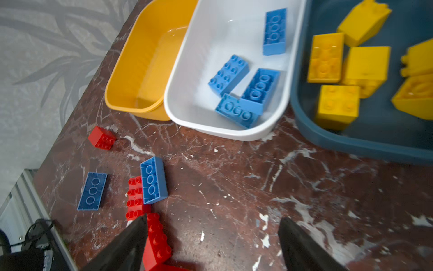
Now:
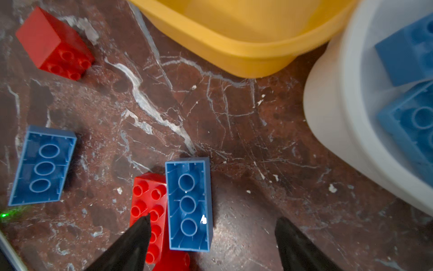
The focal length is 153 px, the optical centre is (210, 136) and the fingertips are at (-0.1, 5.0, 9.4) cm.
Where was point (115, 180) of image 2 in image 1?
[124, 190]
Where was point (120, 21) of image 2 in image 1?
[126, 120]
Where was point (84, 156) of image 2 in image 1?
[110, 184]
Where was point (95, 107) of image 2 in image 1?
[116, 158]
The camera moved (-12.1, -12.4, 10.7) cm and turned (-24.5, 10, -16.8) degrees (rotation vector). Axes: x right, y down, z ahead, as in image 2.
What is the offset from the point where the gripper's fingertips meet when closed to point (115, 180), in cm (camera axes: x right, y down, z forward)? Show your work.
Same point in image 1: (124, 190)
Lens distortion: small
Corrected for the turn = (124, 190) rotated by (24.5, -10, 16.8) degrees = (84, 92)
Disparity in y = 92 - 180 = -88 px
Pixels from centre = 92 - 136 = -44 px
Depth = (focal length * move down - pixels from centre * move ahead) / disparity = (153 * (-12.4) - (-44) * 10.7) / (-88) = (-1897.2 - (-470.8)) / (-88) = -1426.4 / (-88) = 16.2 cm
Right of the camera ~ -10.1 cm
Down from the camera ~ 4.4 cm
From the fingertips = (right, down, depth) - fingertips = (-10.1, 4.4, 16.2) - (-0.1, 5.0, 9.4) = (-10.0, -0.6, 6.8) cm
If I closed now, would that point be between the fingertips? no
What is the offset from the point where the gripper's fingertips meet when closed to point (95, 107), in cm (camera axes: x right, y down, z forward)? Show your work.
Same point in image 1: (116, 158)
Lens distortion: small, but non-square pixels can throw off triangulation
Depth by eye ~ 15.6 cm
Right of the camera ~ -11.8 cm
Down from the camera ~ -2.8 cm
From the fingertips = (right, down, depth) - fingertips = (-11.8, -2.8, 15.6) - (-0.1, 5.0, 9.4) = (-11.7, -7.8, 6.2) cm
If I closed now, would that point be between the fingertips? no
